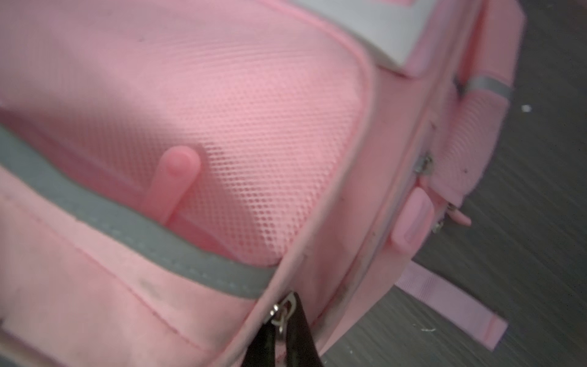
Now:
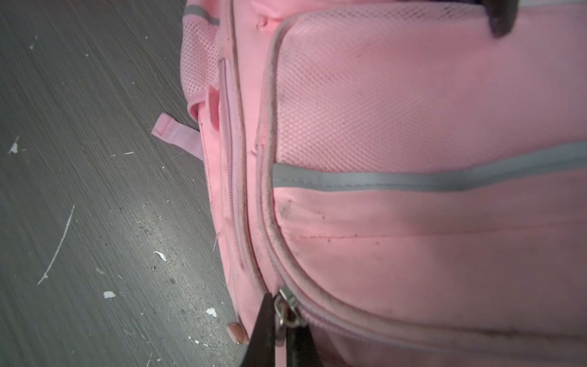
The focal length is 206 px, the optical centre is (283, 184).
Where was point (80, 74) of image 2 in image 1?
out of view
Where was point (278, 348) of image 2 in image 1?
moved
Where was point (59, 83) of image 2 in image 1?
out of view
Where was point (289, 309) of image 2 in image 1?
on the gripper
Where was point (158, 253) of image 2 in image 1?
hidden
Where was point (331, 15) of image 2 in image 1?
out of view
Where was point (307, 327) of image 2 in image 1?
on the gripper
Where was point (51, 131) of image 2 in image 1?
out of view
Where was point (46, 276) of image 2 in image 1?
out of view
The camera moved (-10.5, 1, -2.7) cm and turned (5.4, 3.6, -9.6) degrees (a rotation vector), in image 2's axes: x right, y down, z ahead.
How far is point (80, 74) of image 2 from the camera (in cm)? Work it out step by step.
Match in image 1: out of view, so can't triangulate
Estimated depth ≈ 24.7 cm
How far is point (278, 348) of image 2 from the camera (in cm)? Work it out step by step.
Match in image 1: it moved, so can't triangulate
Estimated depth ≈ 7.7 cm
